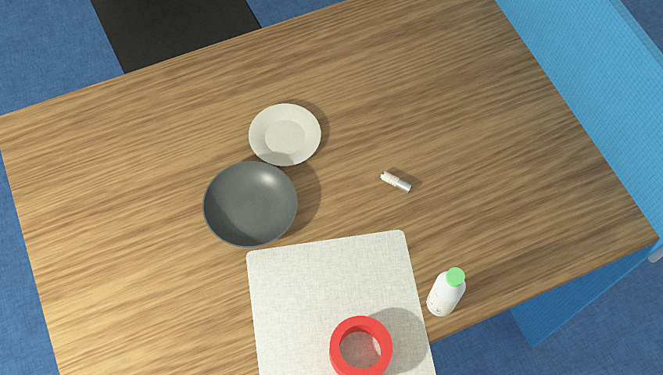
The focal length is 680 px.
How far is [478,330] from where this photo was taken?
2.17m

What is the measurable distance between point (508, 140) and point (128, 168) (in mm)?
783

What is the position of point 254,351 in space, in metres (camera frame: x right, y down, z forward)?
(-0.138, 0.293, 1.219)

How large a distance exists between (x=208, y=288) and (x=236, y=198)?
18.8 cm

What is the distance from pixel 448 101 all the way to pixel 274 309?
58.0cm

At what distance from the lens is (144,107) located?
143.9 centimetres

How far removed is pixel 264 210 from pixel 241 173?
88mm

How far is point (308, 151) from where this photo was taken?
54.44 inches

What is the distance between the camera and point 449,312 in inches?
49.05

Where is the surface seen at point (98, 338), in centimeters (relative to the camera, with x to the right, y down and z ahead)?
(-41.9, 27.2, 122.4)

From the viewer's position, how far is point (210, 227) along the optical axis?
1.28 m

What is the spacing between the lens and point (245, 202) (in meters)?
1.34

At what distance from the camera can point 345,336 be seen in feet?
4.04

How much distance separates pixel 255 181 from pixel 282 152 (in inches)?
3.42

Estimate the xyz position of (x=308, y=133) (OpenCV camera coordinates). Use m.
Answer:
(-0.048, -0.113, 1.408)

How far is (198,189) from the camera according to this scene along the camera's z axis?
4.452 feet

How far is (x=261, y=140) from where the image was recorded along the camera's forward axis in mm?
1399

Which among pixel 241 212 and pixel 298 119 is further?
pixel 298 119

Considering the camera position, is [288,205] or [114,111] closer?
[288,205]

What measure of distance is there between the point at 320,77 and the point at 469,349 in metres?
1.10
